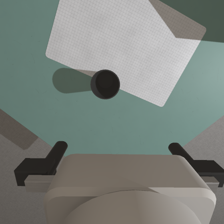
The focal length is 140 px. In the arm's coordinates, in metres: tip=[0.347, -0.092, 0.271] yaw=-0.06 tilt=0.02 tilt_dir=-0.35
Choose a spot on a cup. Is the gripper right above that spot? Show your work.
Cup: at (105, 84)
Going straight down, the gripper lands at: (109, 89)
Offset right in the image ≈ -0.015 m
Offset up in the image ≈ 0.012 m
Image right, in the arm's axes = (cos(yaw), sin(yaw)) = (cos(-0.06), sin(-0.06)) = (0.998, -0.060)
Image up, in the arm's axes = (-sin(yaw), cos(yaw)) = (0.060, 0.998)
Move = offset right × image right + offset up × image up = -0.015 × (0.998, -0.060) + 0.012 × (0.060, 0.998) = (-0.014, 0.013) m
New position = tip + move = (0.347, -0.092) + (-0.014, 0.013) = (0.333, -0.079) m
Distance to move = √((-0.014)² + 0.013²) = 0.019 m
Lined up (within 0.02 m)? 0.019 < 0.02, so yes
